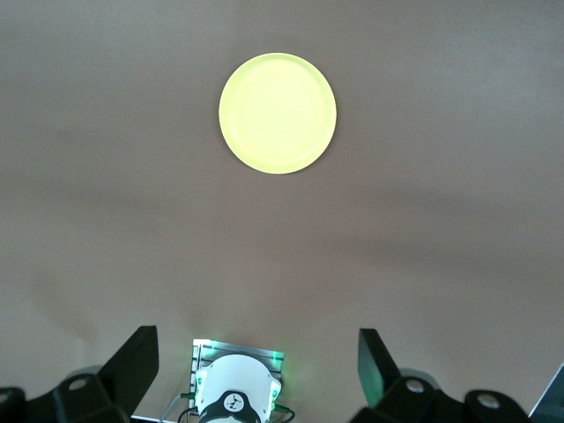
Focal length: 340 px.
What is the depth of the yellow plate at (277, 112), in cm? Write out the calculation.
Actual span ≈ 18.6 cm
Edges: (278, 53), (278, 174)
Span in the image = 174 - 53 = 121 px
Distance = focal length · actual span / span in the image = 340 · 18.6 / 121 = 52.3 cm
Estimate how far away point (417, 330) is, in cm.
68.3
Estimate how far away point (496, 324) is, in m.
0.670
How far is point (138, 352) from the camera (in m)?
0.129
